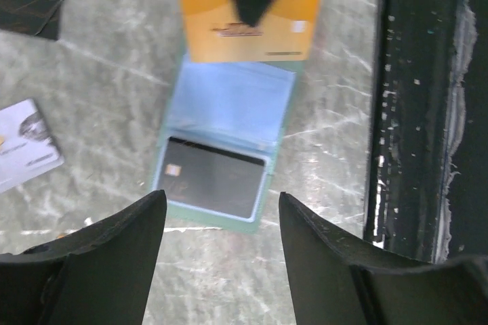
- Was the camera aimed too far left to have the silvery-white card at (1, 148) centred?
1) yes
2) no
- 2
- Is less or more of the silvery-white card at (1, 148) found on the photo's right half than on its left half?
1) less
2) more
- 1
